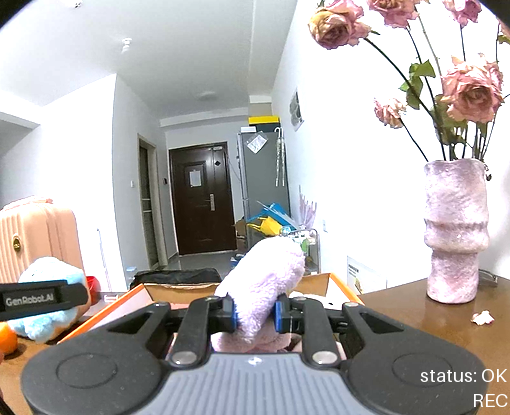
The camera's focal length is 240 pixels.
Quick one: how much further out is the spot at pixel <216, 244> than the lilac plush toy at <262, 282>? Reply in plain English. Measured from the camera, the spot at pixel <216, 244> sits behind the lilac plush toy at <262, 282> by 453 centimeters.
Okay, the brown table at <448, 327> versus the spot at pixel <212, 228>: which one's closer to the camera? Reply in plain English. For the brown table at <448, 327> versus the spot at pixel <212, 228>, closer to the camera is the brown table at <448, 327>.
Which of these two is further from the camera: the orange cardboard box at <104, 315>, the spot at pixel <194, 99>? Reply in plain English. Of the orange cardboard box at <104, 315> and the spot at pixel <194, 99>, the one with the larger depth is the spot at pixel <194, 99>.
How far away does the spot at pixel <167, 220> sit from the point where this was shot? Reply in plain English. The picture puts the spot at pixel <167, 220> at a depth of 412 centimeters.
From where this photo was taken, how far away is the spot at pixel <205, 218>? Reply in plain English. Relative to the camera, the spot at pixel <205, 218> sits at a depth of 460 centimeters.
